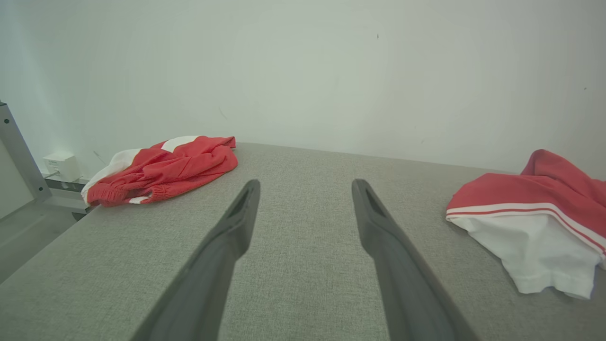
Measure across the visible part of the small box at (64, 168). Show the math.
Physical span ≈ 10.7 cm
Opposite edges: (57, 151), (69, 181)
Span in the image = √((69 - 57)² + (181 - 151)²) = 32 px
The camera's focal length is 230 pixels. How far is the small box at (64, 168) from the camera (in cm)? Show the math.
Depth = focal length · physical span / span in the image = 230 · 10.7 / 32 = 76.9 cm
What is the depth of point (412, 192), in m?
0.351
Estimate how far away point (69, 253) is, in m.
0.233
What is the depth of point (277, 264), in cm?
23.1
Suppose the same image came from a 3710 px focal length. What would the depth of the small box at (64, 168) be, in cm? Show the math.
Depth = focal length · physical span / span in the image = 3710 · 10.7 / 32 = 1240.5 cm
